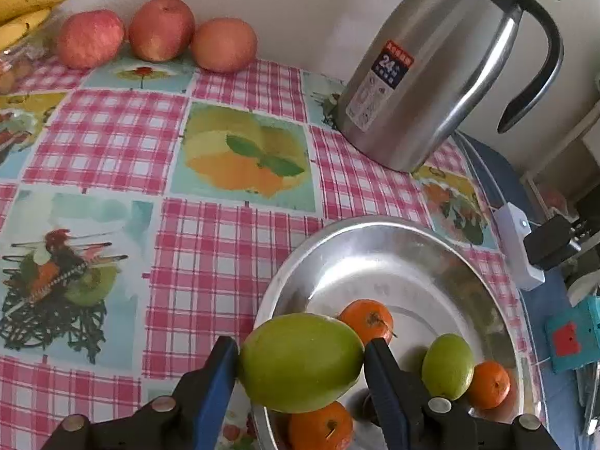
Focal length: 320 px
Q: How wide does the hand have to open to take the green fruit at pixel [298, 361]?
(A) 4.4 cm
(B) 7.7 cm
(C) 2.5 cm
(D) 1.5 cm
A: A
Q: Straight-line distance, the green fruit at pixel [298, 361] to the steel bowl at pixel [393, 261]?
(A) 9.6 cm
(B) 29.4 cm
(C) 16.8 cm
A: C
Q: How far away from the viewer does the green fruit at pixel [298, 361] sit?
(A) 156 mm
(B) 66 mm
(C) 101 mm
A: C
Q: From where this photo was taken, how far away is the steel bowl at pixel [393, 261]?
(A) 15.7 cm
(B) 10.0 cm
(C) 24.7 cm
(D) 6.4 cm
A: C
